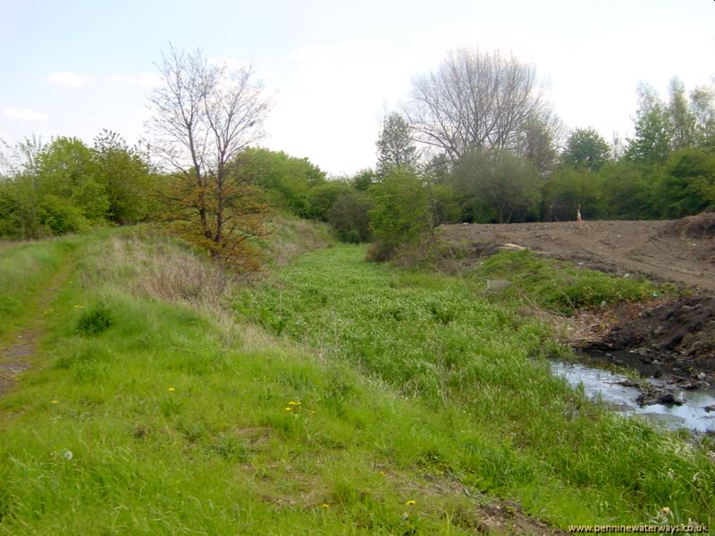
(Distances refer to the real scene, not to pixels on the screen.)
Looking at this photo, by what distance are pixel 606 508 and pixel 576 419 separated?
2.27 m

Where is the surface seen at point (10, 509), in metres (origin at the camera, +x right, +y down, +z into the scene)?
(-2.27, 1.58, 3.45)

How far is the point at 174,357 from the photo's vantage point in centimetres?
684

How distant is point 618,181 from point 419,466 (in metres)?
33.0

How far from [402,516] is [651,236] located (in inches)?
781

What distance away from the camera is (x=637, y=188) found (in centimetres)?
3194

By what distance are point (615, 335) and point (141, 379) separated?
10.3m

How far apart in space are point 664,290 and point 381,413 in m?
10.9

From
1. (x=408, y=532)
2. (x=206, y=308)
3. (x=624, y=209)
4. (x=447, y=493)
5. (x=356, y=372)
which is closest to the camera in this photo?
(x=408, y=532)

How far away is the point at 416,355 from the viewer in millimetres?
9789

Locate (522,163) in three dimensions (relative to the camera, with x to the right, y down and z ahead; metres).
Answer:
(10.72, -6.77, 34.22)

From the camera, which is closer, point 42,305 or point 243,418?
point 243,418

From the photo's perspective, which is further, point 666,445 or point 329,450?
point 666,445

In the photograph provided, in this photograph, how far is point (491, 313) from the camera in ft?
46.4

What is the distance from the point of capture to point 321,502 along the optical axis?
378 cm

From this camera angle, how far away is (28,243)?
2258cm

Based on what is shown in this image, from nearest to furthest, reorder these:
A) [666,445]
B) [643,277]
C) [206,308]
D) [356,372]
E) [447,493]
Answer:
[447,493], [666,445], [356,372], [206,308], [643,277]

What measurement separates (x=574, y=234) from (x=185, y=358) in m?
20.0

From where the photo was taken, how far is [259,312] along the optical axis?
1205 cm

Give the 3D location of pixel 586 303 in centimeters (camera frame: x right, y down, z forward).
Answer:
(635, 98, 1459)

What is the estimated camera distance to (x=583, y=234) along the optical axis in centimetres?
2269

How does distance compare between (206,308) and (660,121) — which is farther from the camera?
(660,121)

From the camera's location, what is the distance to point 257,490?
3846mm
